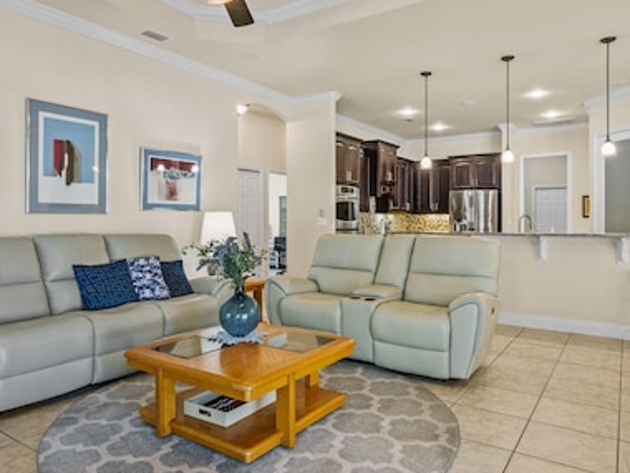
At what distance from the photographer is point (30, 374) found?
286cm

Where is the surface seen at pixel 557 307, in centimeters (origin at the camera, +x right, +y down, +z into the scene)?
(256, 74, 487)

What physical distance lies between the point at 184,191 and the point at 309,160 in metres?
1.92

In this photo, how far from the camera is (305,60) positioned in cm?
491

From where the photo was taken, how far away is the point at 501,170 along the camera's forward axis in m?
8.49

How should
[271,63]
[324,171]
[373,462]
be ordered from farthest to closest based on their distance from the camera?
[324,171], [271,63], [373,462]

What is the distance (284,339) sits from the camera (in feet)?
9.60

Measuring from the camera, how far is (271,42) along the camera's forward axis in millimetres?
4440

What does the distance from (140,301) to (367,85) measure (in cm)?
385

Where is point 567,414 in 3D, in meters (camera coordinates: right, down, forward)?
(1.53, 1.07, 2.83)

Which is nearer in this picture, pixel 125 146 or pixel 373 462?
pixel 373 462

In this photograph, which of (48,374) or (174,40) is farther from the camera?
(174,40)

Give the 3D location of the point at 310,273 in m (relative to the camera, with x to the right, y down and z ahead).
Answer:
(-0.03, 0.35, 4.64)

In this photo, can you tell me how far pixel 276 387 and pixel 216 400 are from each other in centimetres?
51

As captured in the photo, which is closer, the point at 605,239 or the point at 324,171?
the point at 605,239

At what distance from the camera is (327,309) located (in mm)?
3826

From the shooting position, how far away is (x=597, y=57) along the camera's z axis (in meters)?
4.85

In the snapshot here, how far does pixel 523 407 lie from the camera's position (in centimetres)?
294

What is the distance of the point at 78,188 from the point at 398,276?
298cm

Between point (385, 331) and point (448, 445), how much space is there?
112cm

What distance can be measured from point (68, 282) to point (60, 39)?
2122 millimetres

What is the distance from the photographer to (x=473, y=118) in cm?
779

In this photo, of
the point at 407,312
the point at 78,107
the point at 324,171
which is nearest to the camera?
the point at 407,312
